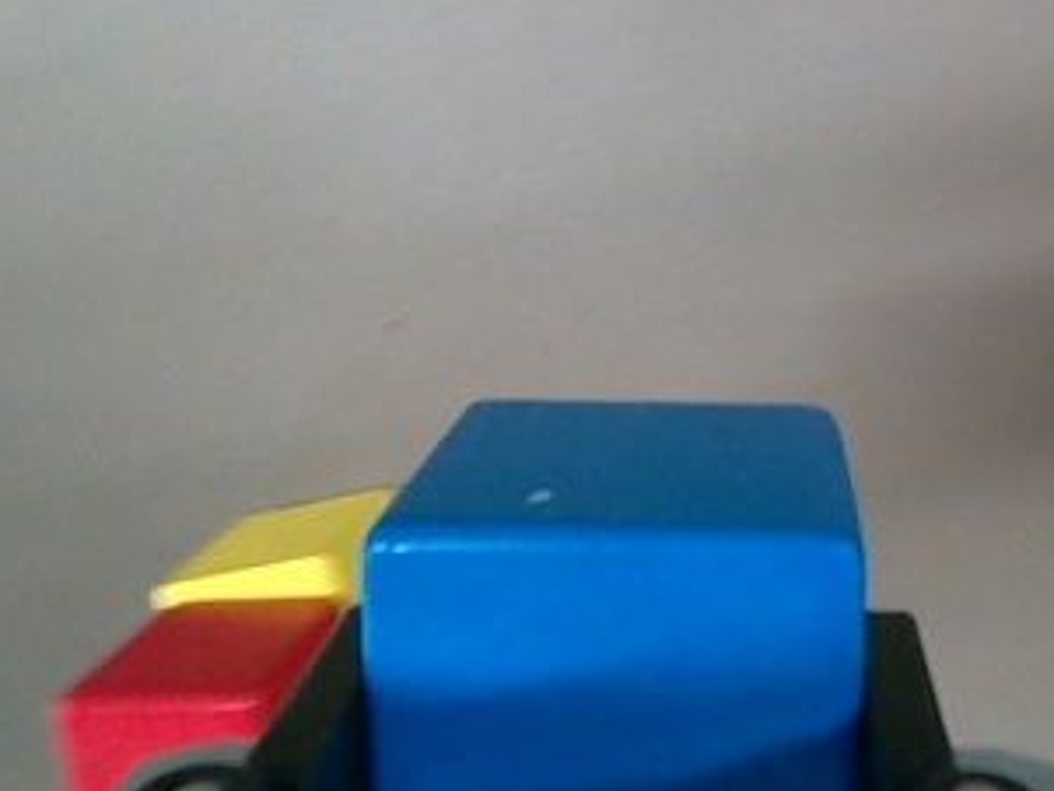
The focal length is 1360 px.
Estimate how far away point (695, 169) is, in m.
0.358
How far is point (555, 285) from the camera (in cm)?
36.9
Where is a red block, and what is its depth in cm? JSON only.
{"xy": [176, 705], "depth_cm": 29.0}
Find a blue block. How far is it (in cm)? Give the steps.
Location: (618, 740)
Edges: (370, 695), (860, 704)
Apparent size = √((860 - 370)² + (704 - 695)²) = 490 px
True size ≈ 4.8 cm
Depth = focal length · true size / apparent size = 1360 · 4.8 / 490 = 13.3 cm
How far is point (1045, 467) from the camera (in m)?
0.358
